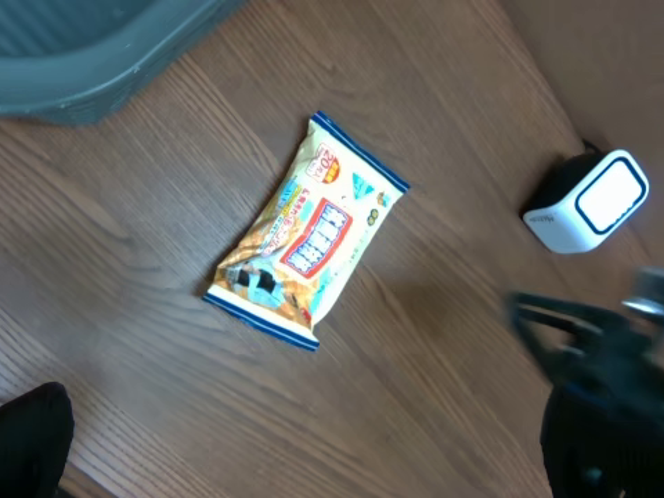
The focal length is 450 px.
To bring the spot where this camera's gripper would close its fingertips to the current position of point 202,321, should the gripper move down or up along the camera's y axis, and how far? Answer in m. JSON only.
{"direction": "down", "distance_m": 0.039}

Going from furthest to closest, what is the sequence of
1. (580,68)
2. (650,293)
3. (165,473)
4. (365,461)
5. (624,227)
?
(624,227) > (580,68) > (365,461) > (165,473) > (650,293)

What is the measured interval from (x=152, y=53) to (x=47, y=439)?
0.294 metres

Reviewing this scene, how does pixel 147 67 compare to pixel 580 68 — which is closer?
pixel 147 67

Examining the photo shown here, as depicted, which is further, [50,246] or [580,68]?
[580,68]

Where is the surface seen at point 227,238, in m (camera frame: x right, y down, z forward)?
(-0.106, -0.010, 0.450)

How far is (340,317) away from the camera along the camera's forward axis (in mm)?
508

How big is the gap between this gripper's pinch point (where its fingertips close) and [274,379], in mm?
400

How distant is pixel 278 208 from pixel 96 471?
0.996 ft

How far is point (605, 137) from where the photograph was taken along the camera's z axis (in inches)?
25.48

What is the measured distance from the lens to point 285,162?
0.475 m

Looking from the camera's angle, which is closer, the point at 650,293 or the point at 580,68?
the point at 650,293

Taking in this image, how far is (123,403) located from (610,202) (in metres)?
0.608

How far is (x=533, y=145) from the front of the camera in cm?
63.0

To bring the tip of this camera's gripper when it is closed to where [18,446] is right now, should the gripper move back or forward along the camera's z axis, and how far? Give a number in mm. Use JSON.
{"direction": "back", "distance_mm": 23}

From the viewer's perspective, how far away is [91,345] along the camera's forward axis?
0.398 metres

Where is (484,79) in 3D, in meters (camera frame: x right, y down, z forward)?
(0.195, -0.217, 0.590)

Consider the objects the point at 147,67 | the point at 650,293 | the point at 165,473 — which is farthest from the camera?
the point at 165,473

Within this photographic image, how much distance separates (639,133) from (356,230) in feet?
1.390

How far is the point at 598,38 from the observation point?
56.0 centimetres

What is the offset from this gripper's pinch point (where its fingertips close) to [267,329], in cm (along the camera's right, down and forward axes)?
(-5.6, 4.5, 34.3)

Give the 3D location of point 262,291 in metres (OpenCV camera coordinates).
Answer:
(-0.070, 0.042, 0.443)

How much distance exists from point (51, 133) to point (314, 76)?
10.50 inches

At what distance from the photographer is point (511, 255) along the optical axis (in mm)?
619

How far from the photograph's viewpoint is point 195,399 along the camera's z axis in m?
0.441

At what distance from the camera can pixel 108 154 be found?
39.9 centimetres

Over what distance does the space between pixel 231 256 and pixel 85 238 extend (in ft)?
0.441
